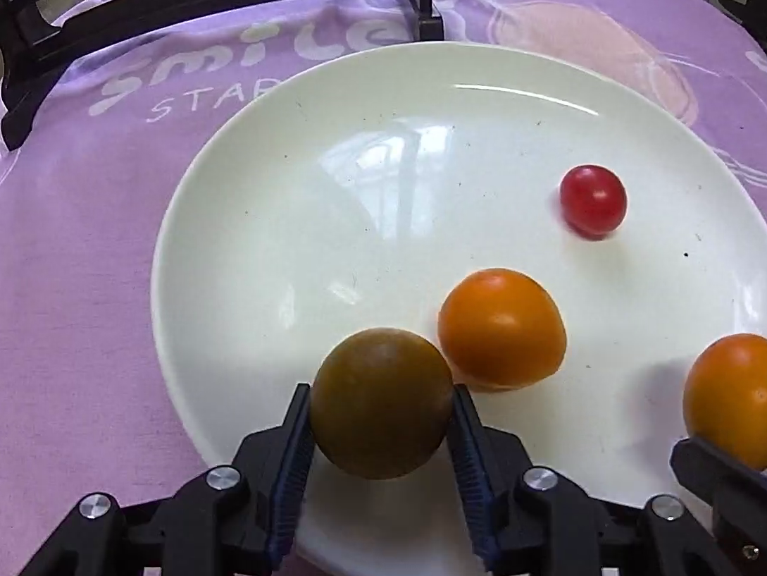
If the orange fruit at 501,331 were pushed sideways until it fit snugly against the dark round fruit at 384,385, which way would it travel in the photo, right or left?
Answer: Left
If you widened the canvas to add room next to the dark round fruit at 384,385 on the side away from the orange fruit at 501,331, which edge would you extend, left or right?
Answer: Left
